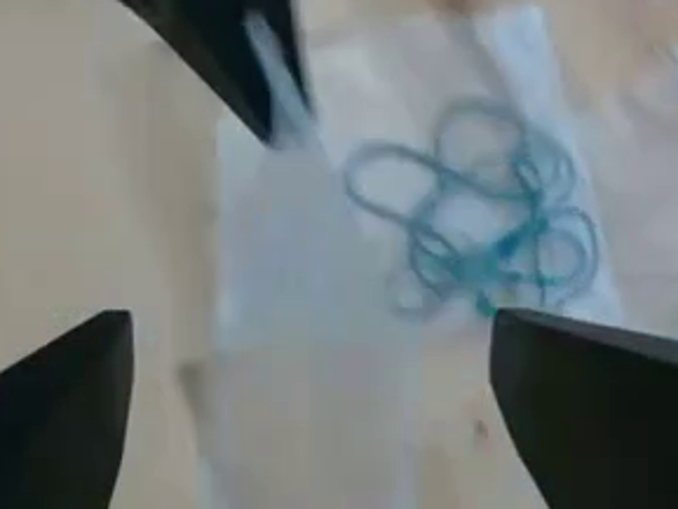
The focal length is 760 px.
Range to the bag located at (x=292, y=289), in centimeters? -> Around 31.3 centimeters
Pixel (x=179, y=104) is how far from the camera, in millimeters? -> Around 345 millimeters
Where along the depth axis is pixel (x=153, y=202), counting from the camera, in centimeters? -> Around 32.6 centimeters
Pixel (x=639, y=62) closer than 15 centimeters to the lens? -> No
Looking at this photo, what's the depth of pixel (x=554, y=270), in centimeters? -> Around 32.0 centimeters
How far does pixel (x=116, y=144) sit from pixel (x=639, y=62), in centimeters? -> Around 24.2 centimeters
